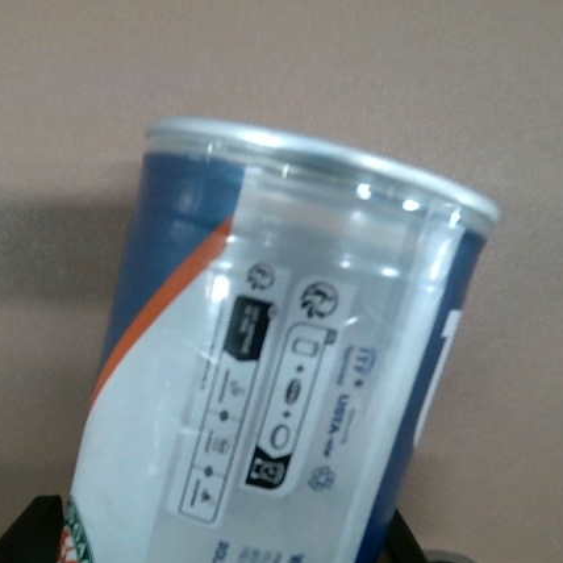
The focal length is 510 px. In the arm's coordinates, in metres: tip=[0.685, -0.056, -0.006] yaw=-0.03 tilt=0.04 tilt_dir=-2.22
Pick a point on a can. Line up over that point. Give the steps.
Can: at (295, 272)
Going straight down, the gripper lands at: (214, 503)
Error right in the image ≈ 0.021 m
Error up in the image ≈ 0.078 m
Image right, in the arm's axes = (cos(yaw), sin(yaw)) = (cos(-0.03), sin(-0.03)) = (1.000, -0.030)
Image up, in the arm's axes = (-sin(yaw), cos(yaw)) = (0.030, 1.000)
Move = error right × image right + error up × image up = 0.021 × (1.000, -0.030) + 0.078 × (0.030, 1.000) = (0.023, 0.077) m
New position = tip + move = (0.685, -0.056) + (0.023, 0.077) = (0.708, 0.021) m
Length of the move = √(0.023² + 0.077²) = 0.080 m
Lined up to begin with (within 0.02 m)? 0.080 ≥ 0.02, so no
